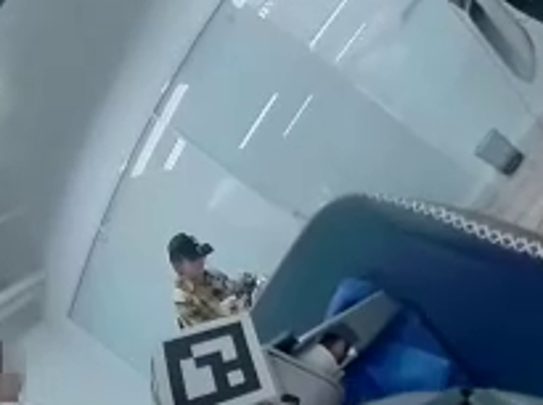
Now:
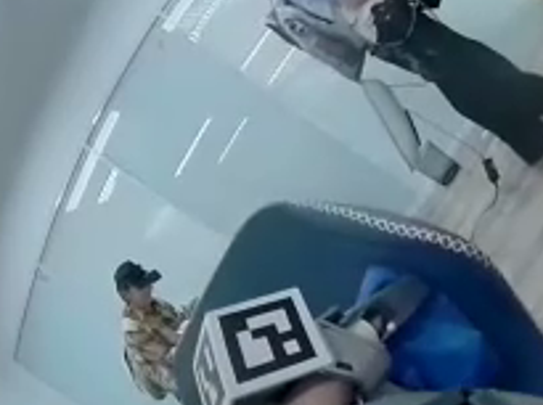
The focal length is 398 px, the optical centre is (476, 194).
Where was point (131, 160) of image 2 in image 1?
[196, 131]
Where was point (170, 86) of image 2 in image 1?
[239, 60]
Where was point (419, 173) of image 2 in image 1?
[482, 160]
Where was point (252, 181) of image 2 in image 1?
[316, 158]
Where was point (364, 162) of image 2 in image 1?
[427, 146]
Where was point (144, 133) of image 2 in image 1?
[211, 105]
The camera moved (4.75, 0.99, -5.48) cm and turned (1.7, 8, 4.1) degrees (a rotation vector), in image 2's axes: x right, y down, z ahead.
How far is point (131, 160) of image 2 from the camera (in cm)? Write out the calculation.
Same point in image 1: (196, 131)
Lens distortion: too large to triangulate
Estimated depth ≈ 227.6 cm
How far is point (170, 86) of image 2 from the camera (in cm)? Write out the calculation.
Same point in image 1: (239, 60)
Lens distortion: too large to triangulate
Estimated depth ≈ 229.4 cm
